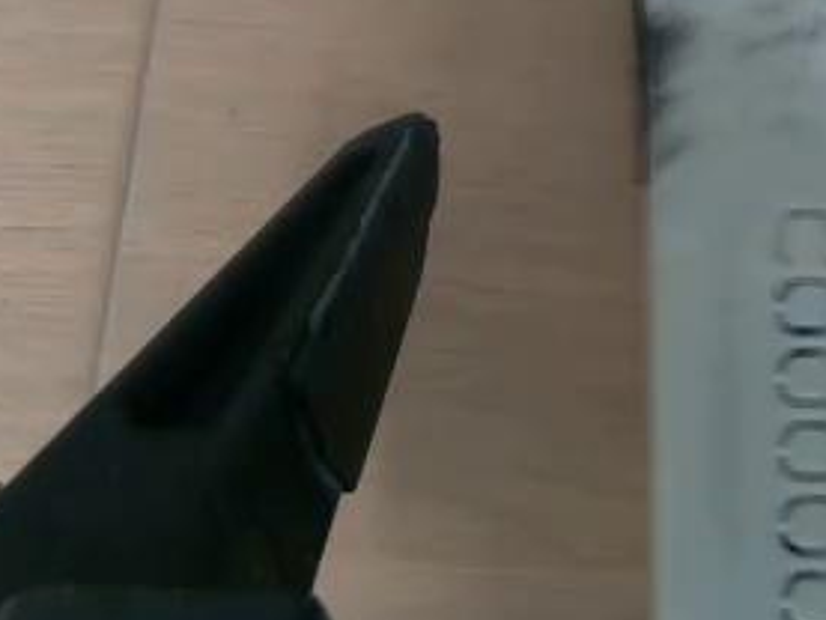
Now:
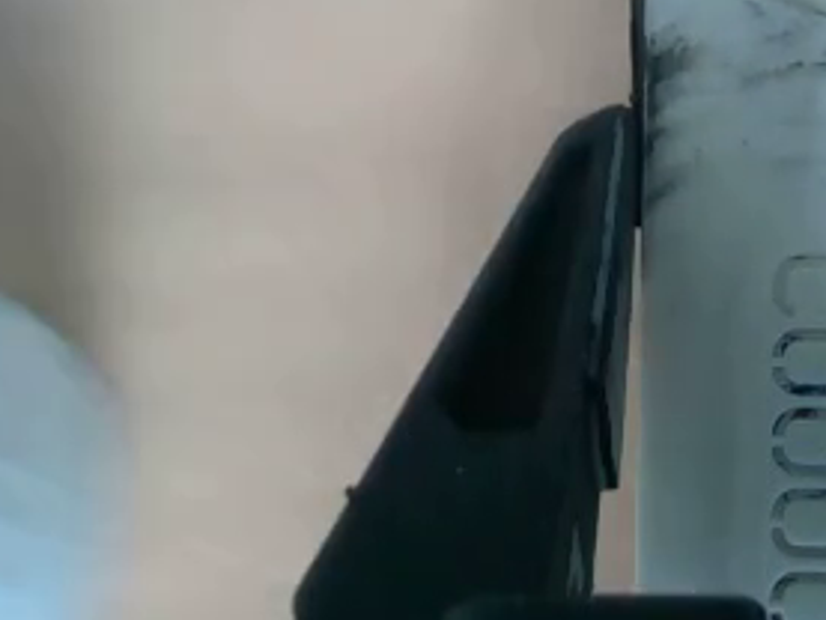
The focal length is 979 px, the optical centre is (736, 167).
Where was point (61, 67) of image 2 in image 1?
out of view
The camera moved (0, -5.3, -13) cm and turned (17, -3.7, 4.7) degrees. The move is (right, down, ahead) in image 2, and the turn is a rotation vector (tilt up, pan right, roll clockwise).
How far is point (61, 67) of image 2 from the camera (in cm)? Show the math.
In image 1: out of view, so can't triangulate
Estimated depth ≈ 33.9 cm
